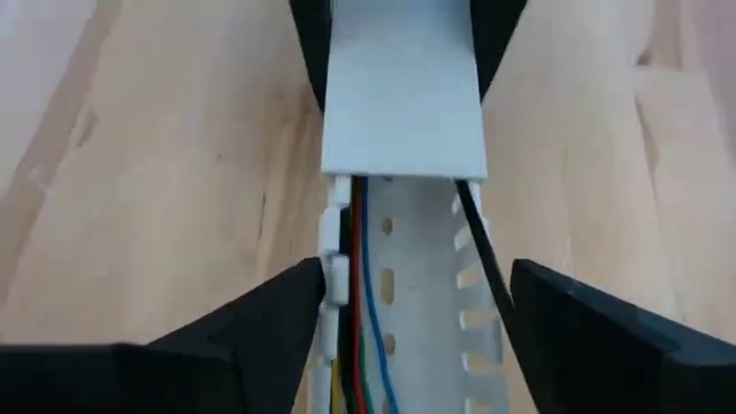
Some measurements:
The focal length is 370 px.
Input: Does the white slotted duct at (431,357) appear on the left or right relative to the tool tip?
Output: right
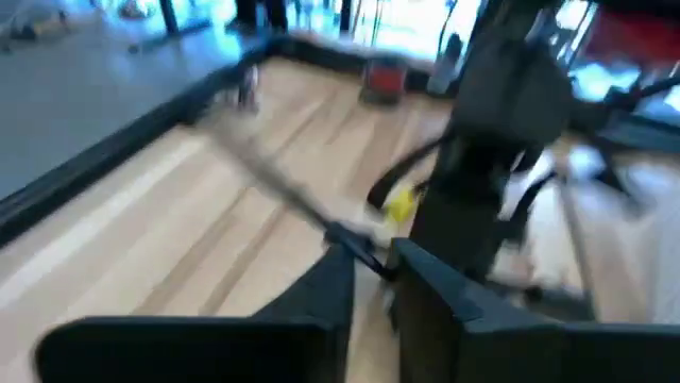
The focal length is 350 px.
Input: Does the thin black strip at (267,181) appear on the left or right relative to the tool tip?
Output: left
